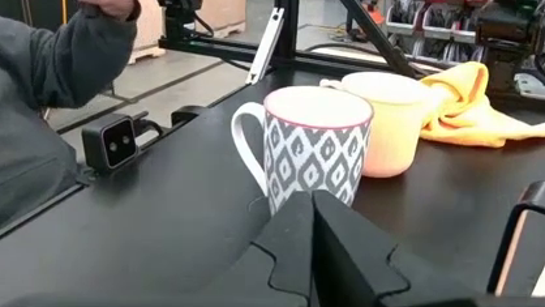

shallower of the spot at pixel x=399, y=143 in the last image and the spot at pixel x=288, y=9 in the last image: the spot at pixel x=399, y=143 in the last image
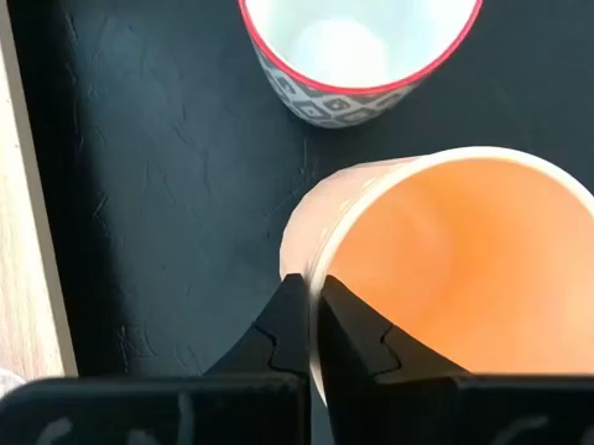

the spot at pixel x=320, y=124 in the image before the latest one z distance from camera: 29.6 centimetres
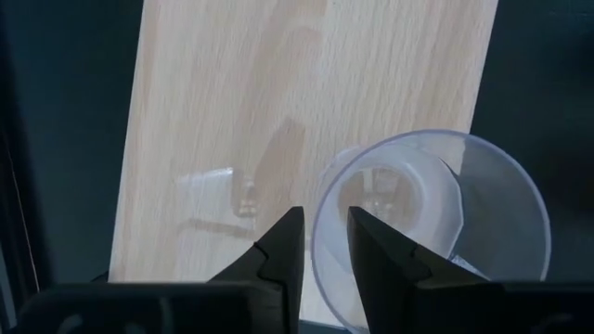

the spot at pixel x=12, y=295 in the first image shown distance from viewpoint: 28.0 centimetres
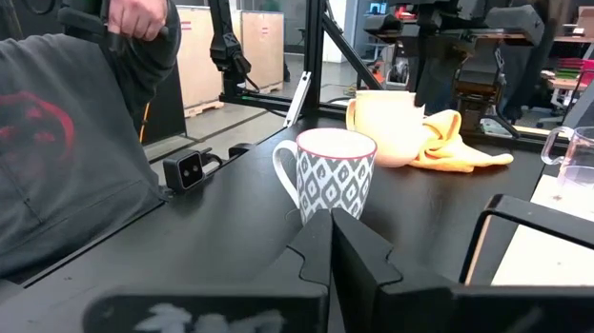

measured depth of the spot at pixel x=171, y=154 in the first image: 46.3 centimetres
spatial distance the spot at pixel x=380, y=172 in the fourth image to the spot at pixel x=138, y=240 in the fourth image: 35.8 centimetres
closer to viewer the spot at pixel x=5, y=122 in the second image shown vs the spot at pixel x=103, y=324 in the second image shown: the spot at pixel x=5, y=122 in the second image shown
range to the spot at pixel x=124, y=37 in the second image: 24.4 centimetres
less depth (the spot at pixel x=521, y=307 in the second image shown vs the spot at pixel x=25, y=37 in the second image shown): the spot at pixel x=521, y=307 in the second image shown
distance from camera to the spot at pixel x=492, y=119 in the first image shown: 55.0 centimetres
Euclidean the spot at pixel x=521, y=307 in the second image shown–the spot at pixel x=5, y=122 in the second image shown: 25.2 centimetres
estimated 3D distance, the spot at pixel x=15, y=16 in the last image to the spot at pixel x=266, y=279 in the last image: 241.2 centimetres
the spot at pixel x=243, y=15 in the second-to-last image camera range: 16.7 centimetres
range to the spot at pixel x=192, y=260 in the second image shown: 24.3 centimetres
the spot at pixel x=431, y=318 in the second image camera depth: 16.5 centimetres
